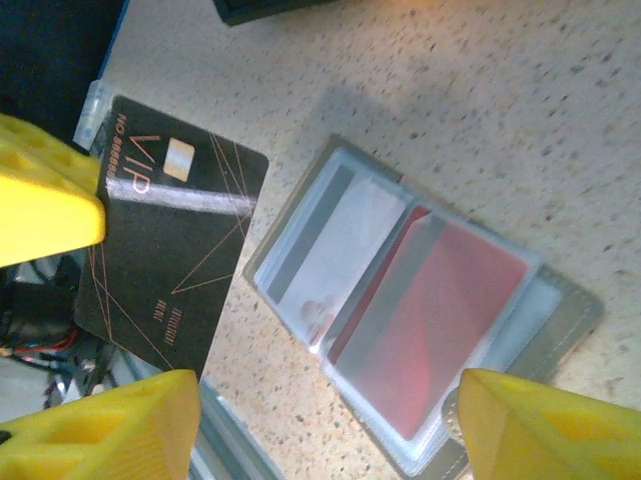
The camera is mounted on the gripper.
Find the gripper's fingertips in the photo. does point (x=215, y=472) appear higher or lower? Lower.
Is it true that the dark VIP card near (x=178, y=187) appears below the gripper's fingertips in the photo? No.
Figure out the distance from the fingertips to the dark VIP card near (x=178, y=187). Approximately 2.9 inches.
